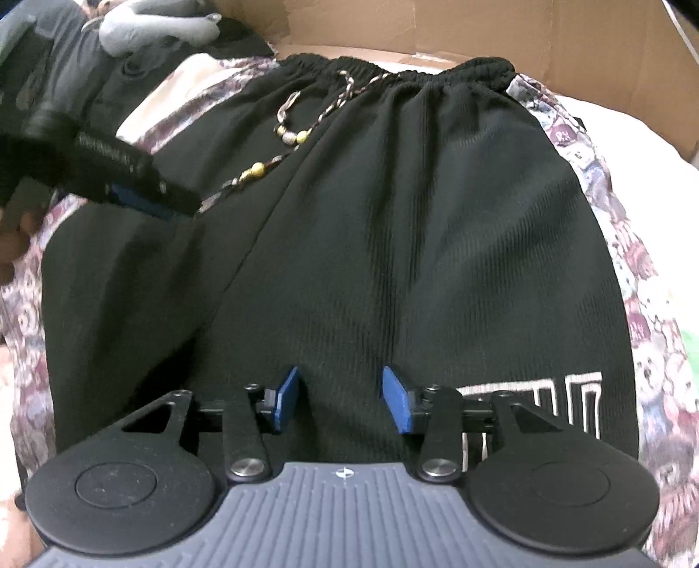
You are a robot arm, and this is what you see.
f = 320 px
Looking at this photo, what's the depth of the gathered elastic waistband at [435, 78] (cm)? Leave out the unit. 25.7
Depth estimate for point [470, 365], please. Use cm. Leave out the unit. 15.0
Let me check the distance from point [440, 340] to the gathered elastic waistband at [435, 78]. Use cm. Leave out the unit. 25.7
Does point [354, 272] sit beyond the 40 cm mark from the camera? no
